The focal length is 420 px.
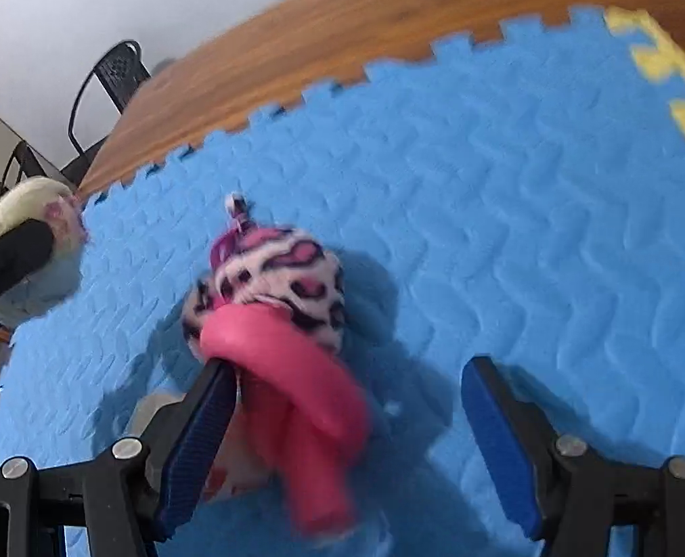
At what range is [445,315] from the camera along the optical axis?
5.00 inches

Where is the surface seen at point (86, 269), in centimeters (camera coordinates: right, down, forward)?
(-19.5, -0.5, 27.5)

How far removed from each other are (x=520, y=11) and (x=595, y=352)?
0.801 feet

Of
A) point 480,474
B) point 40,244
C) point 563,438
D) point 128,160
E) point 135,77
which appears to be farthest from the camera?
point 135,77

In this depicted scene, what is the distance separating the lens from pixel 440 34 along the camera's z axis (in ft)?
0.811

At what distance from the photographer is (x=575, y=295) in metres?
0.109

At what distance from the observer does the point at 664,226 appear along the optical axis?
0.335ft

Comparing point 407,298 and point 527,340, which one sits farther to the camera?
point 407,298

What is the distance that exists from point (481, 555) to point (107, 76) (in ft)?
7.165

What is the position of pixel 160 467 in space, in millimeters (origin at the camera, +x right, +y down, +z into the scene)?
(-35, 37, 69)

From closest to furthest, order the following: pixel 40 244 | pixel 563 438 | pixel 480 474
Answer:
pixel 563 438 → pixel 480 474 → pixel 40 244

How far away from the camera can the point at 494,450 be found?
85mm

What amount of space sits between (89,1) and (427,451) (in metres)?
2.333

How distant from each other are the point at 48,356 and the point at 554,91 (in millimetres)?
350

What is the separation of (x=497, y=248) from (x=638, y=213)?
0.051m

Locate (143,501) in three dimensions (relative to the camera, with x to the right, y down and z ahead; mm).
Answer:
(-38, 43, 64)

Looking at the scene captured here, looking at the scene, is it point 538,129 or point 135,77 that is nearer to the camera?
point 538,129

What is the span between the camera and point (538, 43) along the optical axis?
0.167m

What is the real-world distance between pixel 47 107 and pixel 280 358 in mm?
2969

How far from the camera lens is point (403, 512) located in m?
0.102

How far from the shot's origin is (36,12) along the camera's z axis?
1.436m

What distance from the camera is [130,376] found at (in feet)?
0.607
